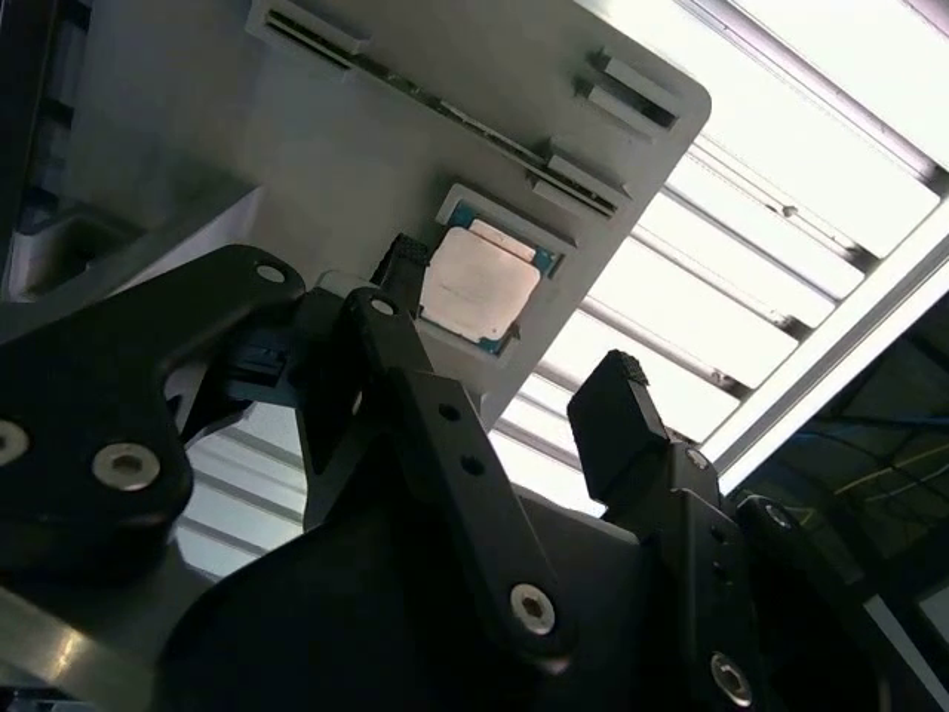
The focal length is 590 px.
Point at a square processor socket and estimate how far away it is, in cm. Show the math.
Position in the image: (482, 275)
Edge pixels: (453, 333), (504, 233)
Apparent size = sqrt((504 - 453)^2 + (333 - 233)^2) = 112 px
Physical size: about 4.9 cm
Depth = focal length * physical size / apparent size = 590 * 4.9 / 112 = 25.8 cm
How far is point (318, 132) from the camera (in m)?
0.23
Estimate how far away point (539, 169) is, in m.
0.20
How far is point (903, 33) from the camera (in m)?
0.21
